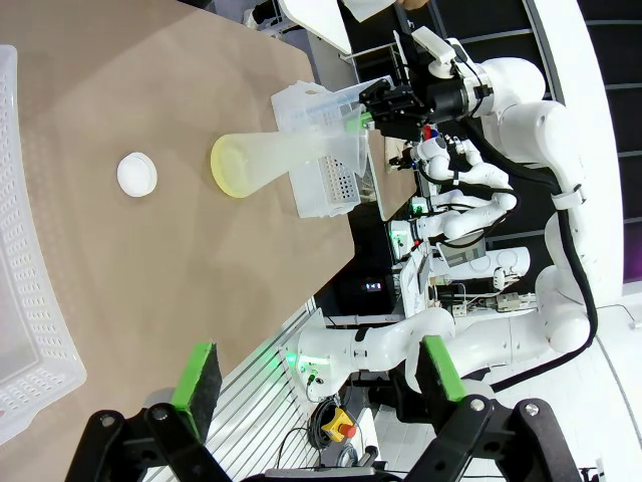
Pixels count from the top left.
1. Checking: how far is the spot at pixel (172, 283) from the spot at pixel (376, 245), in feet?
~5.6 feet
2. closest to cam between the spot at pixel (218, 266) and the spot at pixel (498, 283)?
The spot at pixel (218, 266)
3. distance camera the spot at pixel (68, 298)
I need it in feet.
~1.0 feet
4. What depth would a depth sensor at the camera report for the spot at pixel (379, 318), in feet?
~6.9 feet
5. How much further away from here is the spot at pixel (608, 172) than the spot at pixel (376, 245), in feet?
~5.1 feet
